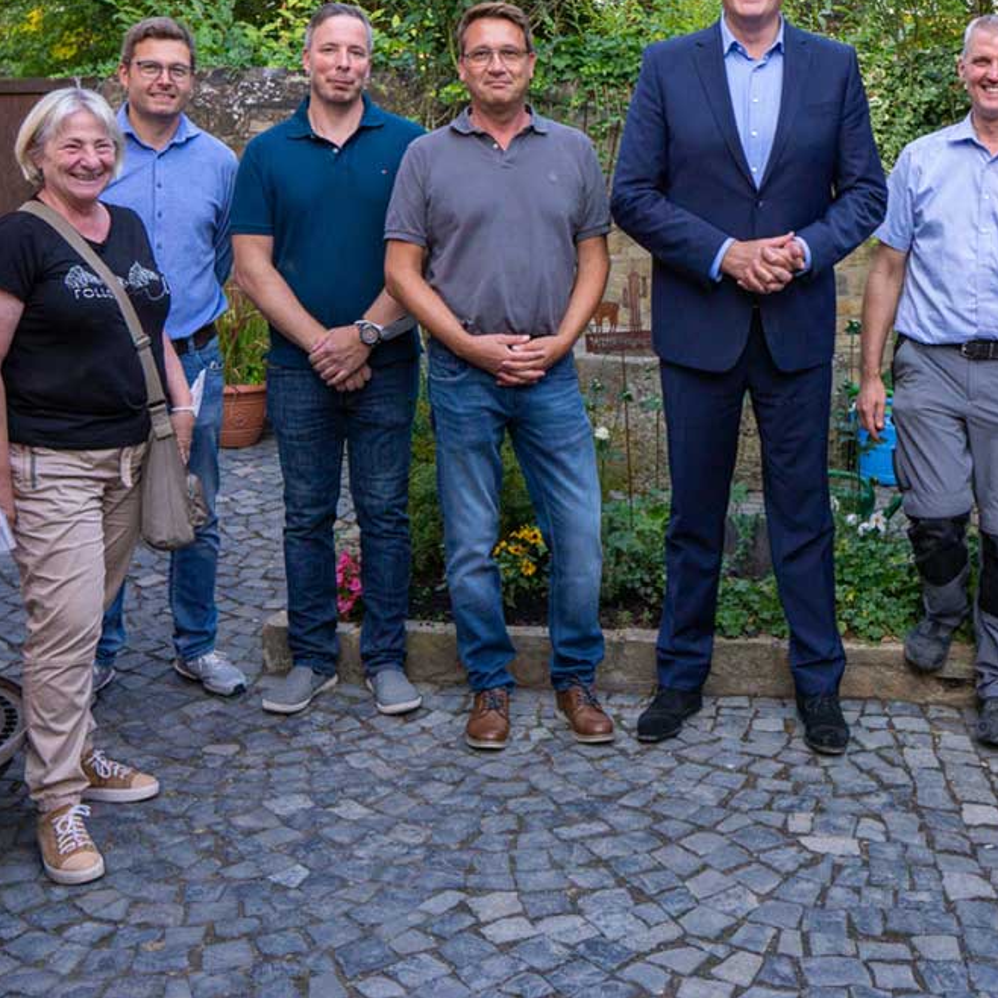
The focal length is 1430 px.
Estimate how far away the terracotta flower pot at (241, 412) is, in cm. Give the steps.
Edges: (244, 383), (244, 448)
Actual size ≈ 36.4 cm
Size in the image = 448 - 383 = 65 px
Distance = focal length × actual size / size in the image = 1430 × 36.4 / 65 = 800.8 cm
